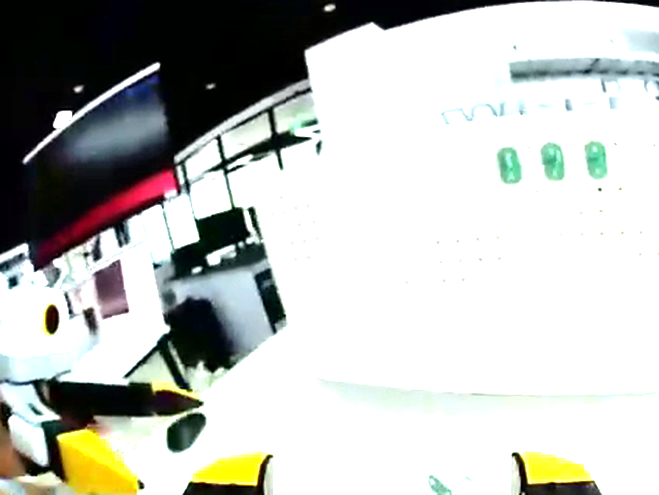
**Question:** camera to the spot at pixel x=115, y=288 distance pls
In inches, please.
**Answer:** 32.5

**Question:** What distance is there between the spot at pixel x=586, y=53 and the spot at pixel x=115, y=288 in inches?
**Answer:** 108.7

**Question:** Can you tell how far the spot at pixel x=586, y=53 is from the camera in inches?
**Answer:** 56.2

